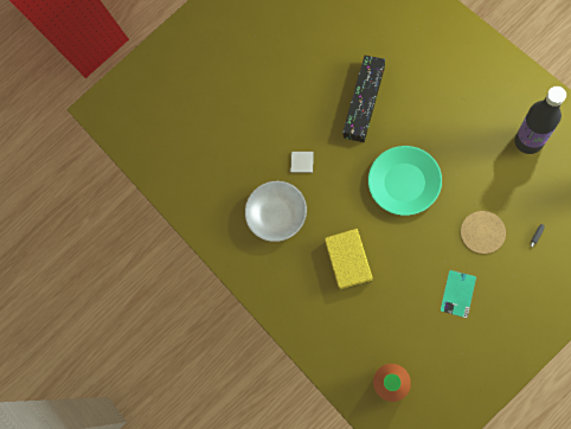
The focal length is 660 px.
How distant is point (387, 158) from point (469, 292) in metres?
0.325

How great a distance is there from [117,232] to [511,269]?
143.7cm

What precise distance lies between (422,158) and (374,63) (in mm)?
235

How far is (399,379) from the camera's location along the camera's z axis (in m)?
1.157

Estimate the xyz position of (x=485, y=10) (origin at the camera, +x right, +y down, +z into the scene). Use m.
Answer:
(0.703, -0.719, 2.326)

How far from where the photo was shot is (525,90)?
1.418 metres

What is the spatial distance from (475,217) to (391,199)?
0.574 feet

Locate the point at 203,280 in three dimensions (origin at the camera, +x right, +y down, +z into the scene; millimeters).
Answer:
(-278, 223, 2230)

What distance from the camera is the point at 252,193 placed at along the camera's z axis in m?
1.414

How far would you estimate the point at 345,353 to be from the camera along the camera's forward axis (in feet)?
4.383

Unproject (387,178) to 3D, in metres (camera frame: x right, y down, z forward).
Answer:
(0.219, -0.077, 1.409)

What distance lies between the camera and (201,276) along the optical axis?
2.234m

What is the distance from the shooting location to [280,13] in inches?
60.98

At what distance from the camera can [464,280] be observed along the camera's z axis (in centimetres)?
133.7

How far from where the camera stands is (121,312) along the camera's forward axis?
2.244m

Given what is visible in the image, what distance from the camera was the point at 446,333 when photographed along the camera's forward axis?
1.318 m

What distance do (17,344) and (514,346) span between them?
5.559 feet
